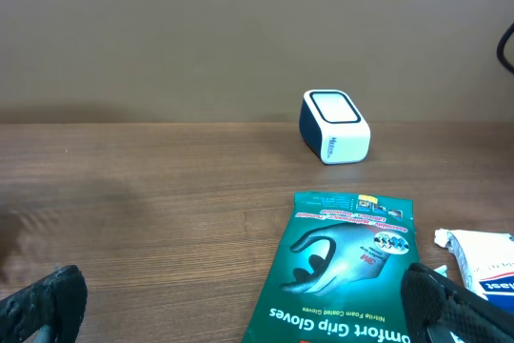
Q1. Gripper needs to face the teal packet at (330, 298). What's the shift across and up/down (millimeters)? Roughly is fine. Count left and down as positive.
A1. [-73, +141]

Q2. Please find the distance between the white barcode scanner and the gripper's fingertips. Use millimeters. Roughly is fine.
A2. 427

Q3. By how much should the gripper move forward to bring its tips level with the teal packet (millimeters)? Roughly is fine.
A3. 119

